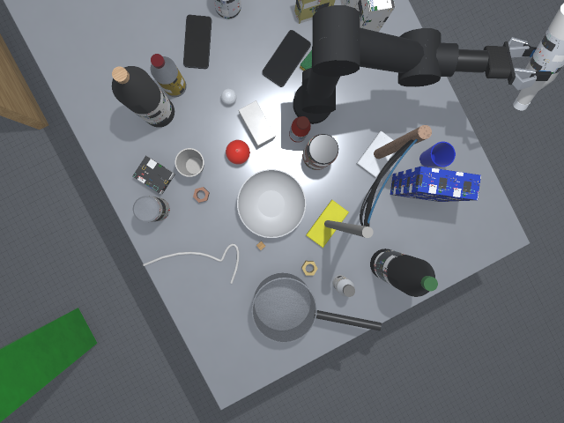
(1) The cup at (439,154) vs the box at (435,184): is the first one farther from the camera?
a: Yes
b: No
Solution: a: Yes
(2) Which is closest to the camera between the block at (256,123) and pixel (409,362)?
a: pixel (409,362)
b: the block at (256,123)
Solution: b: the block at (256,123)
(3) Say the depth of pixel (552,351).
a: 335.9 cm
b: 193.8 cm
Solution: b: 193.8 cm
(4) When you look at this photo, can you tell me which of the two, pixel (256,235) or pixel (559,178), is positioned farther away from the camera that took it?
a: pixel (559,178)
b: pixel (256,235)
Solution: a: pixel (559,178)
